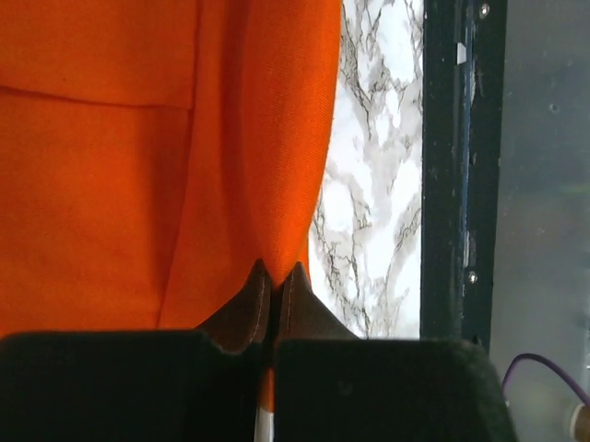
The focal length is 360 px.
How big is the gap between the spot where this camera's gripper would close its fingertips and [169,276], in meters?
0.053

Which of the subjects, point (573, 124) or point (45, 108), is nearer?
point (45, 108)

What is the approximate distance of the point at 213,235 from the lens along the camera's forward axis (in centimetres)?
15.1

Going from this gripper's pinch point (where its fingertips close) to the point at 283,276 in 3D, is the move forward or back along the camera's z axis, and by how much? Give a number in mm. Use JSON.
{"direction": "back", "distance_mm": 25}

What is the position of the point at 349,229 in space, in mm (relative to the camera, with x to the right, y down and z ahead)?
(36, 3, 247)

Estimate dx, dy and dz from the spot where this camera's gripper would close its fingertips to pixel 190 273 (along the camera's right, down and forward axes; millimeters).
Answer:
(-40, 2, 7)

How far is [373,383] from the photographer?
0.102 ft

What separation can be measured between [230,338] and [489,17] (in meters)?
0.363

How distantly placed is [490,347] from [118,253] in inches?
16.14

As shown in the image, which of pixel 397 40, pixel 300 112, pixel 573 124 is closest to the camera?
pixel 300 112

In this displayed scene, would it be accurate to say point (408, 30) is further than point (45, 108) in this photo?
Yes

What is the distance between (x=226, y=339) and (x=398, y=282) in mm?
236

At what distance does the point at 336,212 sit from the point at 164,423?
211 millimetres

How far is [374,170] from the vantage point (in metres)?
0.254

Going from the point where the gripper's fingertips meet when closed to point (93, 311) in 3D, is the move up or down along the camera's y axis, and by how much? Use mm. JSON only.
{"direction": "down", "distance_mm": 18}

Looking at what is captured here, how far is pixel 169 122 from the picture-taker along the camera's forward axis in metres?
0.154

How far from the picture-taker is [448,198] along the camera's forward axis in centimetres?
31.7

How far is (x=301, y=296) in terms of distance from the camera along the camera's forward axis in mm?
104

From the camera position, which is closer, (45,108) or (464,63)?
(45,108)

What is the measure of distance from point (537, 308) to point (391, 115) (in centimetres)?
39.1

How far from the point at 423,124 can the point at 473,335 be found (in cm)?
23.2

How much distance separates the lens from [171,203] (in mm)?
159

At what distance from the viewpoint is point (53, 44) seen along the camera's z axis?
0.128 metres

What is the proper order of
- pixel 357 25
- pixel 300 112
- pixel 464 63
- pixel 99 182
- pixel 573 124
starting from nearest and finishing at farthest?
pixel 300 112 < pixel 99 182 < pixel 357 25 < pixel 464 63 < pixel 573 124

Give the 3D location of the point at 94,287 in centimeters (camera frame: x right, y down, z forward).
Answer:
(-8.6, 2.7, 15.2)

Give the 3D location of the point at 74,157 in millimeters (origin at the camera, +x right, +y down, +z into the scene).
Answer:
(-87, -27, 140)

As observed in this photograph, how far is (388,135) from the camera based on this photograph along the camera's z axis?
0.848 ft
